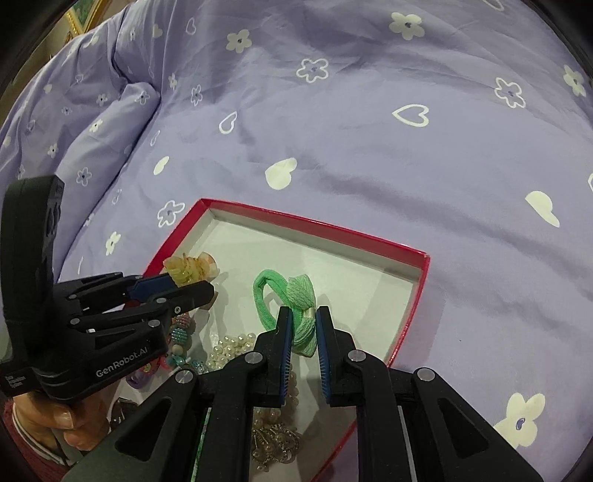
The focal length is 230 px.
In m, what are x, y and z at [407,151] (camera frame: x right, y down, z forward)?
(0.086, -0.084, 0.158)

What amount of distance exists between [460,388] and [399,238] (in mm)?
103

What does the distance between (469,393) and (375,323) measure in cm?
7.3

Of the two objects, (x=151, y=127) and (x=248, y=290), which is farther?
(x=151, y=127)

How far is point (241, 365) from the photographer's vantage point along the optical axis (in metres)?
0.071

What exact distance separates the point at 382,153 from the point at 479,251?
10.9 centimetres

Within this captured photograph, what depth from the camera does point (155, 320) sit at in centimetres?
10.2

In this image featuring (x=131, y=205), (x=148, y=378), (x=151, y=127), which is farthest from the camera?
(x=151, y=127)

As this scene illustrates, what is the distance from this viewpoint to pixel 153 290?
14.9cm

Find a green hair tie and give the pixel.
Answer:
[292,302]

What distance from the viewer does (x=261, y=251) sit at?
0.178 meters

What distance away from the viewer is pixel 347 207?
0.170 meters

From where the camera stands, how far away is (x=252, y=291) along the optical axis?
148 millimetres

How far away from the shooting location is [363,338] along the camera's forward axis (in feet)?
0.391

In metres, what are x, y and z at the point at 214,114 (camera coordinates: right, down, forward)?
(-0.139, -0.224, 0.295)

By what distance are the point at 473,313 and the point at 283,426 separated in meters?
0.126

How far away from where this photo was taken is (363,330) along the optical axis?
122 mm

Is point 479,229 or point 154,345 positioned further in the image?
point 479,229
